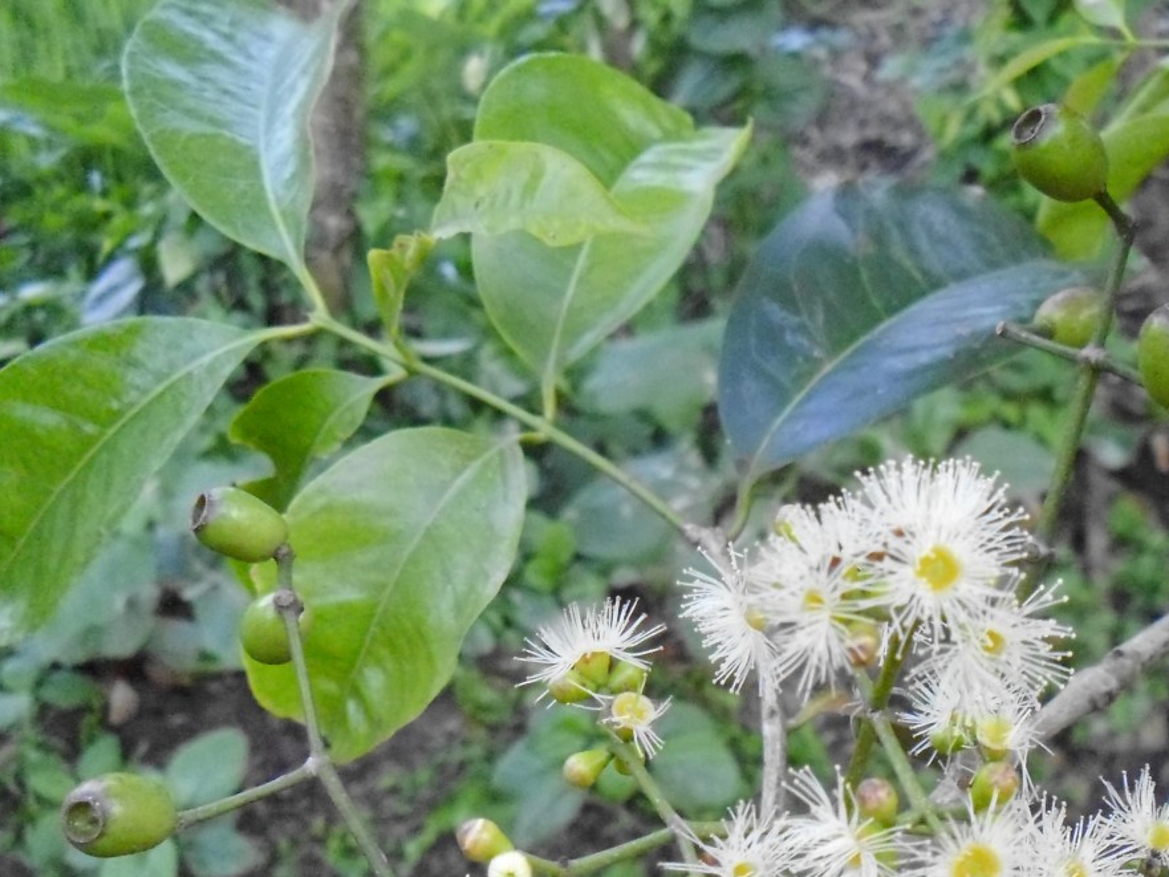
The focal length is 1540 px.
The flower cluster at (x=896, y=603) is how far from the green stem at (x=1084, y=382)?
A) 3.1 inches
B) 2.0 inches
B
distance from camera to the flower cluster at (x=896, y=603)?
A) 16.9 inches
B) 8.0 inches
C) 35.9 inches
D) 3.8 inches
B
